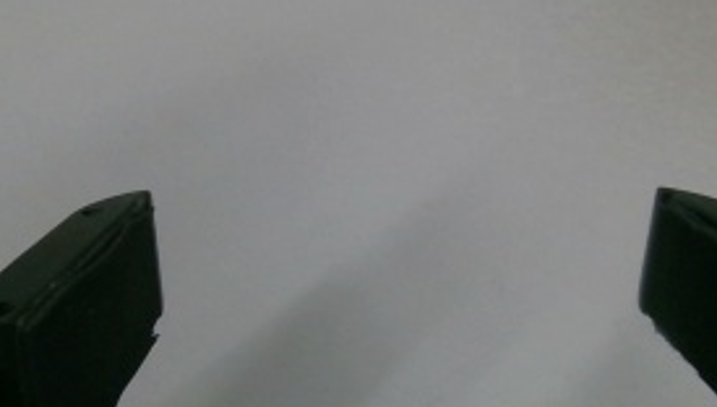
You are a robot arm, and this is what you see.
From where the picture was taken, the spot at 561,32 is about 20.5 cm away.
Seen from the camera, the spot at 697,217 lies at a depth of 8.6 cm.
The picture puts the spot at 66,256 at a depth of 6.9 cm.
As for the spot at 235,397 and the spot at 254,108, the farther away is the spot at 254,108.
In camera coordinates, the spot at 494,170 has a depth of 17.4 cm.
